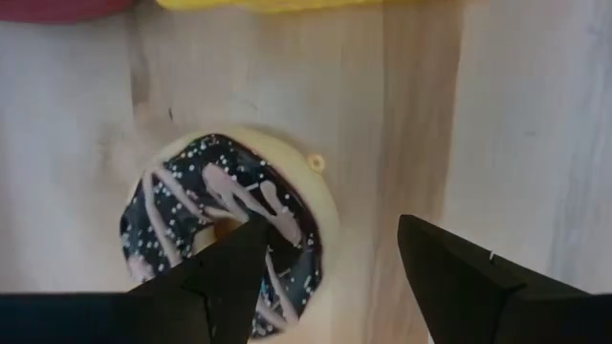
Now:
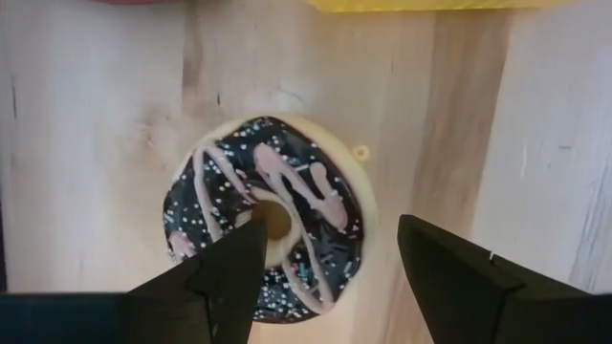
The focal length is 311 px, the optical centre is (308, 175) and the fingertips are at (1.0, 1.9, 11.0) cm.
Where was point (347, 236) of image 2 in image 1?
[302, 250]
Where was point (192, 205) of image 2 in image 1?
[146, 228]
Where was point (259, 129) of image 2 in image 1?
[206, 149]
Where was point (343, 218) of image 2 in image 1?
[296, 233]
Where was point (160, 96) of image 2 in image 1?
[112, 114]
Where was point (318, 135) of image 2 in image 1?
[269, 150]
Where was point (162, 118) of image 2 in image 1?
[118, 137]
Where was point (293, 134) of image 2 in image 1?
[241, 152]
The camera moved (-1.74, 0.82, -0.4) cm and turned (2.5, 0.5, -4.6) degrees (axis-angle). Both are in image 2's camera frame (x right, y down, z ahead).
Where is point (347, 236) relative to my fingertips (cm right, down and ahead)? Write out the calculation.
In image 1: (302, 250)
Lens distortion: small
Corrected for the turn = (302, 250) rotated by (-2.5, -0.5, 4.6) degrees = (293, 264)
Parallax in x = 293 − 347 = -54 px
Pixels from centre = 293 − 308 = -15 px
Depth = (focal length × move right − pixels from centre × move ahead) ÷ parallax = (311 × (-1.74) − (-15) × (-0.4)) ÷ (-54) = (-541.14 − 6) ÷ (-54) = -547.14 ÷ (-54) = 10.1 cm
Right of the camera = (x − centre x) × depth ÷ focal length = (347 − 308) × 10.1 ÷ 311 = 1.3 cm
Down from the camera = (y − centre y) × depth ÷ focal length = (236 − 175) × 10.1 ÷ 311 = 2.0 cm
Offset = (right, down, depth) − fingertips = (1.3, 2.0, 10.1) − (1.0, 1.9, 11.0) = (0.3, 0.1, -0.9) cm
Would closing now pinch that exact spot? yes
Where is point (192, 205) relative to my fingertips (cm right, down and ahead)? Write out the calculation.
In image 1: (146, 228)
Lens distortion: small
Corrected for the turn = (146, 228) rotated by (-2.5, -0.5, 4.6) degrees = (137, 229)
Parallax in x = 137 − 192 = -55 px
Pixels from centre = 137 − 308 = -171 px
Depth = (focal length × move right − pixels from centre × move ahead) ÷ parallax = (311 × (-1.74) − (-171) × (-0.4)) ÷ (-55) = (-541.14 − 68.4) ÷ (-55) = -609.54 ÷ (-55) = 11.1 cm
Right of the camera = (x − centre x) × depth ÷ focal length = (192 − 308) × 11.1 ÷ 311 = -4.1 cm
Down from the camera = (y − centre y) × depth ÷ focal length = (205 − 175) × 11.1 ÷ 311 = 1.1 cm
Offset = (right, down, depth) − fingertips = (-4.1, 1.1, 11.1) − (1.0, 1.9, 11.0) = (-5.1, -0.8, 0.1) cm
Would closing now pinch that exact spot? no
